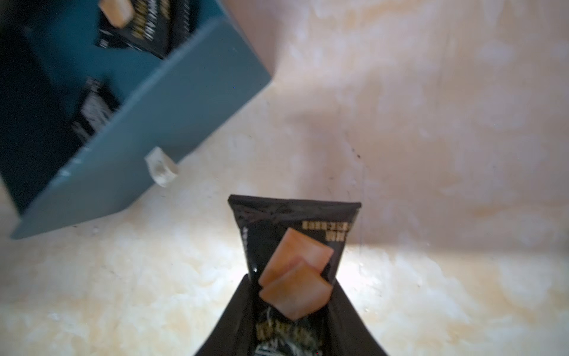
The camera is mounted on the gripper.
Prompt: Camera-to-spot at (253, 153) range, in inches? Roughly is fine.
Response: 6 inches.

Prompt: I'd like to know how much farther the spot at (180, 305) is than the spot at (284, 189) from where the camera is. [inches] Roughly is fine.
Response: 1 inch.

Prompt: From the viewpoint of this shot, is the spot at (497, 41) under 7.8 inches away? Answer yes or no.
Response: Yes.

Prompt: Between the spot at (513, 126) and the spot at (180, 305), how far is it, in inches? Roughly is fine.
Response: 11 inches.

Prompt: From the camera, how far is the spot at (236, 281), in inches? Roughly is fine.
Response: 6 inches.

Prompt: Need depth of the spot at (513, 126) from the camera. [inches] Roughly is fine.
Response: 5 inches.

